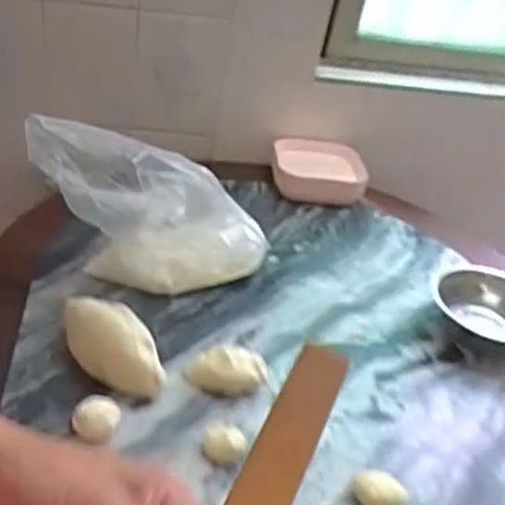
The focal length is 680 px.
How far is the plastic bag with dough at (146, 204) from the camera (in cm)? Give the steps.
Endpoints: (32, 164), (267, 242)
Physical size ≈ 32.5 cm
Size in the image = √((267 - 32)² + (242 - 164)²) = 248 px
Distance = focal length × physical size / size in the image = 680 × 32.5 / 248 = 89.1 cm
